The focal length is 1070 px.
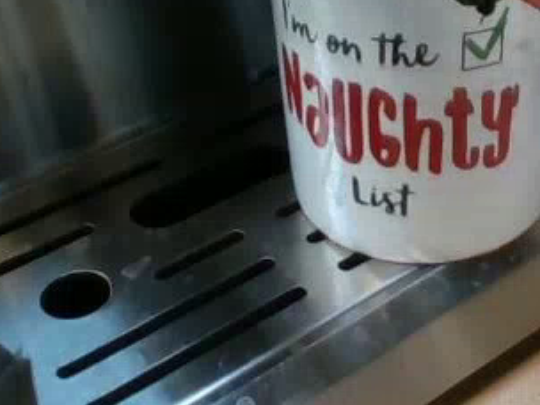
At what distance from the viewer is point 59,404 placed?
28.0 centimetres

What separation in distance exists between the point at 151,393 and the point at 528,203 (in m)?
0.115

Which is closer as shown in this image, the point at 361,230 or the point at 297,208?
the point at 361,230

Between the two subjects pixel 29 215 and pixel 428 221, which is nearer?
pixel 428 221

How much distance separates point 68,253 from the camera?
1.062 feet

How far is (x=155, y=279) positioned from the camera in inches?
12.28

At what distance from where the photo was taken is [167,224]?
0.336m

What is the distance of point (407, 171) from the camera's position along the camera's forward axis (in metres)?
0.279

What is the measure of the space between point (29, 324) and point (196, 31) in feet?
0.373

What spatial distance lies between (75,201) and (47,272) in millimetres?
32

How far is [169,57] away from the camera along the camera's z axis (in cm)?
35.9

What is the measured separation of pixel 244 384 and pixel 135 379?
1.11 inches

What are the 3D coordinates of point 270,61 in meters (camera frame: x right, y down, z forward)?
(0.000, -0.050, 0.385)

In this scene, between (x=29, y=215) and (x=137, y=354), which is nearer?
(x=137, y=354)

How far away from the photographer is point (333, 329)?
0.293 metres

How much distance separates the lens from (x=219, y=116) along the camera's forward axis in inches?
14.56

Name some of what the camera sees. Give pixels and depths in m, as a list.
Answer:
- white mug (402, 132): 0.270 m
- drip tray (162, 309): 0.302 m

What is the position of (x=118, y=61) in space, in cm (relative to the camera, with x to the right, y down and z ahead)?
(-4.8, -4.5, 34.8)
